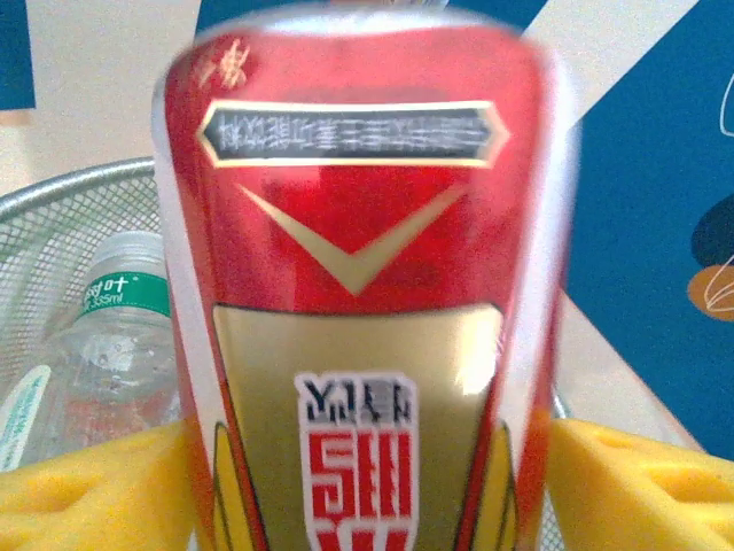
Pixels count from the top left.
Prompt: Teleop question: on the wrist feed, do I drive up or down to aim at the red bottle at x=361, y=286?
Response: up

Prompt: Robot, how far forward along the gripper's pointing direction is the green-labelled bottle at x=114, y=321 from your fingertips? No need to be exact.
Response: 6 cm

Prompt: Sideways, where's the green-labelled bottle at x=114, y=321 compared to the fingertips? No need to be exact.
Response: 9 cm left

